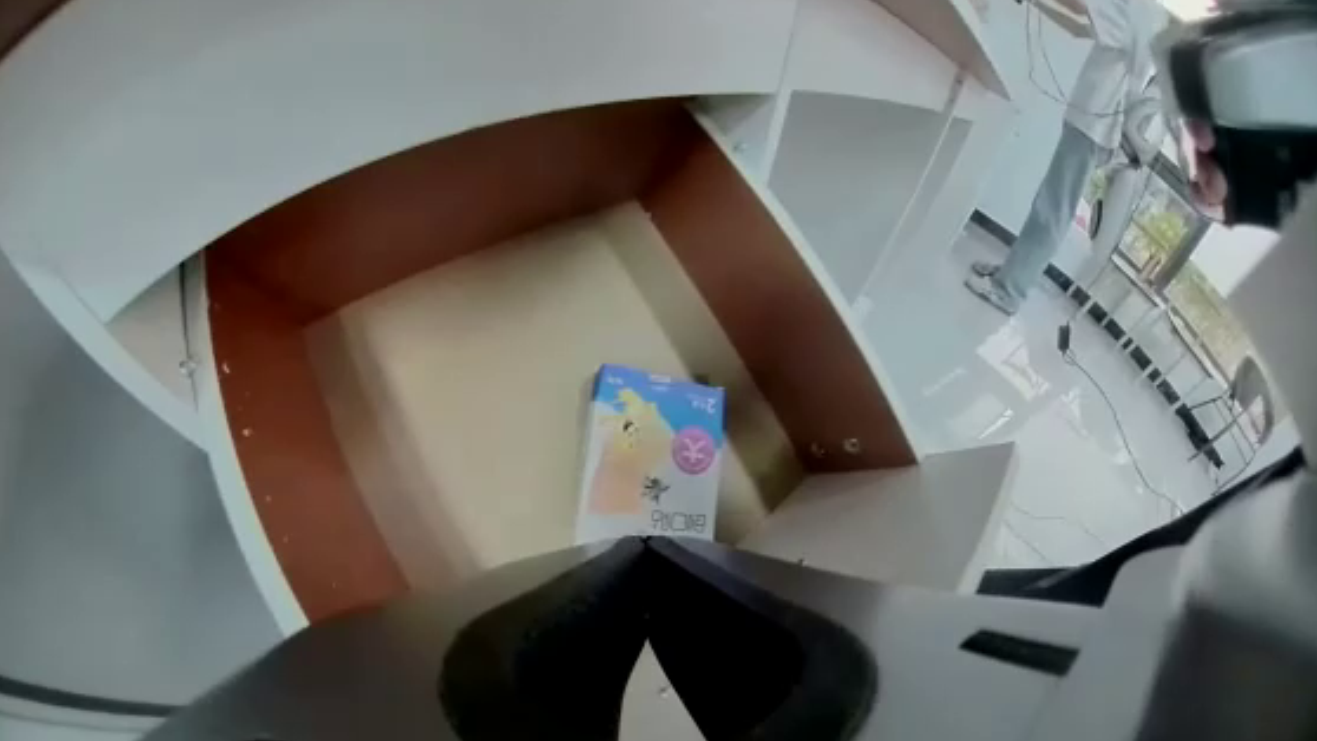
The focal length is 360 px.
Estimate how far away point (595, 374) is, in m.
0.23
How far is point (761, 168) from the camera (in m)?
0.20
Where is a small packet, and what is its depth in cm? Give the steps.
Location: (657, 451)
Endpoints: (583, 451), (721, 467)
Size in pixels = √((721 - 583)² + (467 - 451)²) = 139 px
Real size ≈ 8.7 cm
Depth = focal length × real size / size in pixels = 360 × 8.7 / 139 = 22.5 cm
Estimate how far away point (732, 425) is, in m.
0.26
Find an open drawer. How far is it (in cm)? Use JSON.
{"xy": [466, 397], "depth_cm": 20.3}
